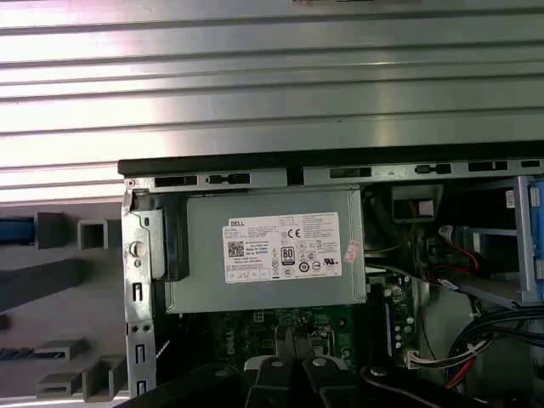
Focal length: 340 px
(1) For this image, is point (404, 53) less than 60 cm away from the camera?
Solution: yes
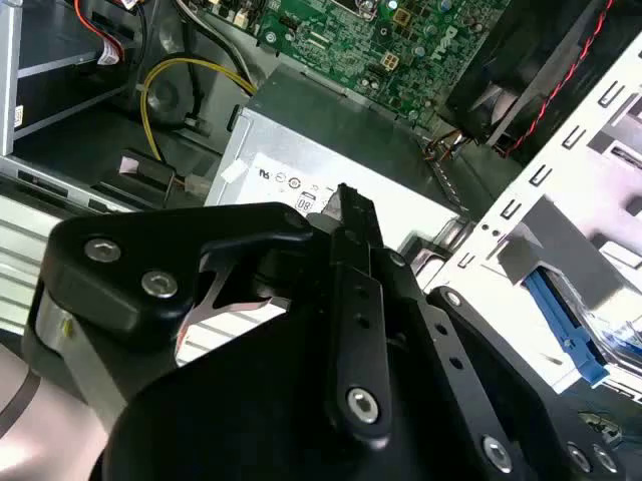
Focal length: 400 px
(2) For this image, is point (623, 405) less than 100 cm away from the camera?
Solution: no
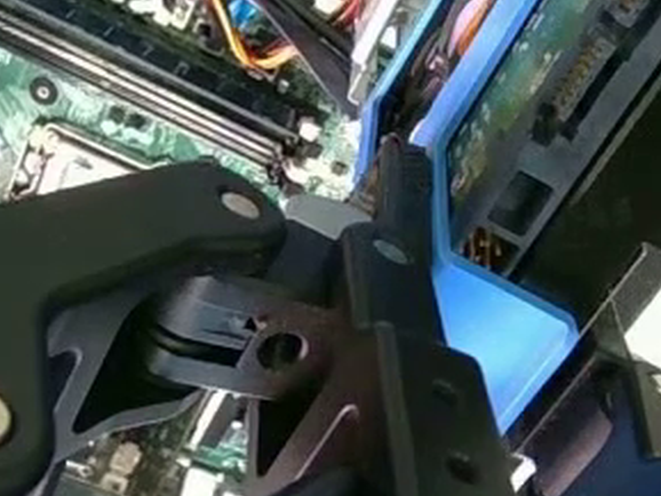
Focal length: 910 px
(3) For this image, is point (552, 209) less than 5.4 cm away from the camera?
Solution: no
